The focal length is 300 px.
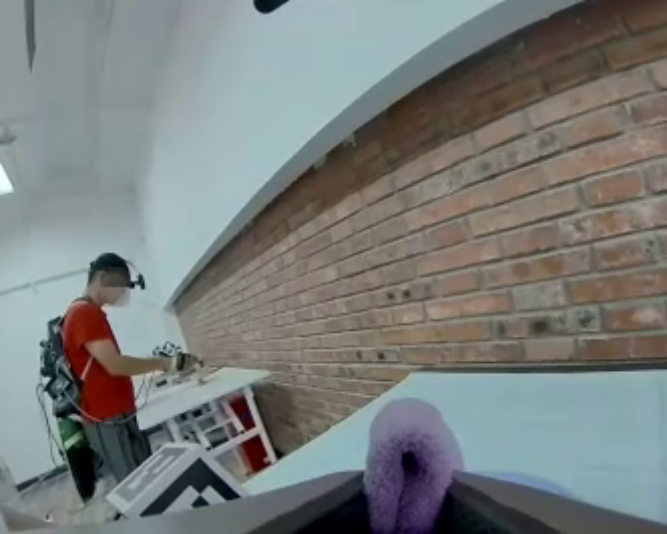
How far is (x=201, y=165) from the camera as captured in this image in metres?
1.481

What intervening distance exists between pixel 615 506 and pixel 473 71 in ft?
2.513

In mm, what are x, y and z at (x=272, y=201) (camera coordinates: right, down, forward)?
(-247, -262, 1256)

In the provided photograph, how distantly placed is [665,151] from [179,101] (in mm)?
2144

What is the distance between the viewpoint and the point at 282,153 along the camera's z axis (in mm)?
900

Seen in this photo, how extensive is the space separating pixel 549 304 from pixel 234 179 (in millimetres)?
1136

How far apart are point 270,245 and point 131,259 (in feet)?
9.951

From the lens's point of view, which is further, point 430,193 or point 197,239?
point 197,239

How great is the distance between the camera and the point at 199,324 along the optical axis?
2.658 metres

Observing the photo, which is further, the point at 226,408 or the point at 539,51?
the point at 226,408

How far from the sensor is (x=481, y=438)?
13.92 inches

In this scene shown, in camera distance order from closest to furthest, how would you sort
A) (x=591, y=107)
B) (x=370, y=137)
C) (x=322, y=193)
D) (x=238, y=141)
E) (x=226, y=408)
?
(x=591, y=107), (x=370, y=137), (x=322, y=193), (x=238, y=141), (x=226, y=408)

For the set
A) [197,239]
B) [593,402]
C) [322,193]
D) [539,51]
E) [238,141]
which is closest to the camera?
[593,402]

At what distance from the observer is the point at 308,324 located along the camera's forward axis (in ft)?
3.927

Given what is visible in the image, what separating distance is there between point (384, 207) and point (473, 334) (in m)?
0.399

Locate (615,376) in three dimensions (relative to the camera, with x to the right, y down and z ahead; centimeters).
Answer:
(46.2, 17.0, 34.2)

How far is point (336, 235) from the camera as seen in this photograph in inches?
38.38

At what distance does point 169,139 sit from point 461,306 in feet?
6.952

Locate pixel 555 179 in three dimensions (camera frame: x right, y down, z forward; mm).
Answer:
(392, -178, 461)

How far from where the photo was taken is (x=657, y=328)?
0.322m

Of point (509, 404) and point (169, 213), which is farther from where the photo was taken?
point (169, 213)

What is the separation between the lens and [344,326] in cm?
101.1

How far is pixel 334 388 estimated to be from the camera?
112.8 centimetres
